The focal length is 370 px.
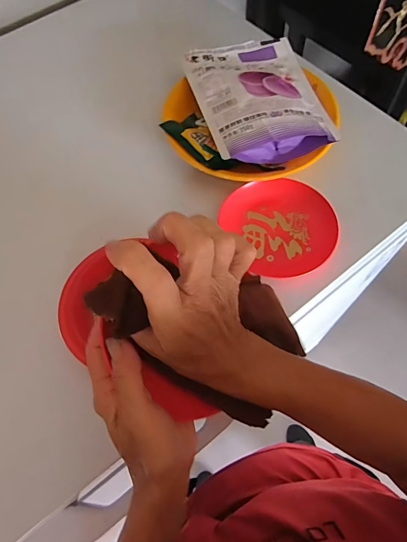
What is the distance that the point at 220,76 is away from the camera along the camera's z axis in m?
0.521

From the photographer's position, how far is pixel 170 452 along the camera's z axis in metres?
0.258

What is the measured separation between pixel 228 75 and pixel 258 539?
1.795ft

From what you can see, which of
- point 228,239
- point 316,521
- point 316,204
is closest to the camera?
point 228,239

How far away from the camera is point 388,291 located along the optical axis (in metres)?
1.399

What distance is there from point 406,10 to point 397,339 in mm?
1155

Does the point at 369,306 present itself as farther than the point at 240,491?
Yes

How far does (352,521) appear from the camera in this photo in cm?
26.8

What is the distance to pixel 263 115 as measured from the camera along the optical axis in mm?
475

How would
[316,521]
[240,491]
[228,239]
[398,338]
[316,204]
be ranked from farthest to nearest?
[398,338] → [316,204] → [240,491] → [316,521] → [228,239]

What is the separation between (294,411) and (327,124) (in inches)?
15.10

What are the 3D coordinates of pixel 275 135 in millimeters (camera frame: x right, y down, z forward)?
(90, -170, 460)

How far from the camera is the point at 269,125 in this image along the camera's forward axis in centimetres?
46.7

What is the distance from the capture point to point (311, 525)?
0.278 m

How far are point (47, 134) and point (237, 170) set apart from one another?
14.23 inches

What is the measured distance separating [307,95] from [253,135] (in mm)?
134

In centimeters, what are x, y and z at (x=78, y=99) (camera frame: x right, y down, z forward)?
(-22.3, -30.7, 65.9)

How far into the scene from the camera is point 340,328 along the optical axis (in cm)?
152.1

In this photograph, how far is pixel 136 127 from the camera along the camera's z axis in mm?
645

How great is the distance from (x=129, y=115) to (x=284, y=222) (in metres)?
0.360

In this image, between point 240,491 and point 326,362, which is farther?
point 326,362

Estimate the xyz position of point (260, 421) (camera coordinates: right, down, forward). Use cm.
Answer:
(4.9, 12.9, 31.6)

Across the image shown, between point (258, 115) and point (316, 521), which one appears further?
point (258, 115)
